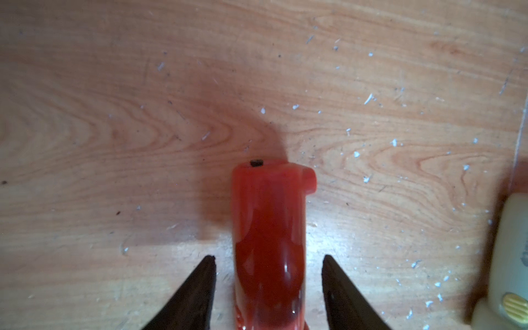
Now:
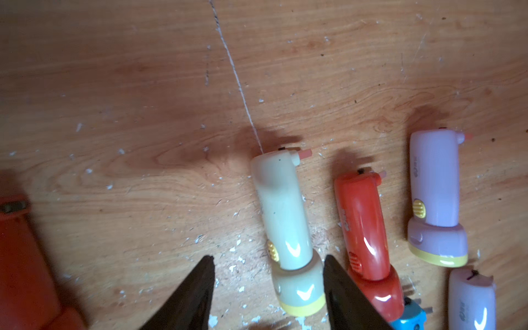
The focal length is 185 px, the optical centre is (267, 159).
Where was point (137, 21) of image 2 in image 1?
out of view
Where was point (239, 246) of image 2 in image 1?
[443, 283]
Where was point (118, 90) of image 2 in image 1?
[422, 68]
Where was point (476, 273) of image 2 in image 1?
out of view
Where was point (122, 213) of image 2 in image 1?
[364, 213]
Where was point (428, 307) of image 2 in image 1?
out of view
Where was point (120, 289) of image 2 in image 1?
hidden
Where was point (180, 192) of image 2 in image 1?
[422, 208]
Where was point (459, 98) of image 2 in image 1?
out of view
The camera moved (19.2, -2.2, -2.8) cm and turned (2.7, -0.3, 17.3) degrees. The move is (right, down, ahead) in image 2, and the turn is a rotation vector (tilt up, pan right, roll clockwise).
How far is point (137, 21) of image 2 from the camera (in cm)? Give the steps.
Same point in image 1: out of view, so can't triangulate
Depth by eye ~ 14.2 cm
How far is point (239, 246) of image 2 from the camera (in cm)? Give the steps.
Same point in image 1: (443, 283)
Lens distortion: small, but non-square pixels can throw off triangulation
Depth by eye ~ 17.3 cm
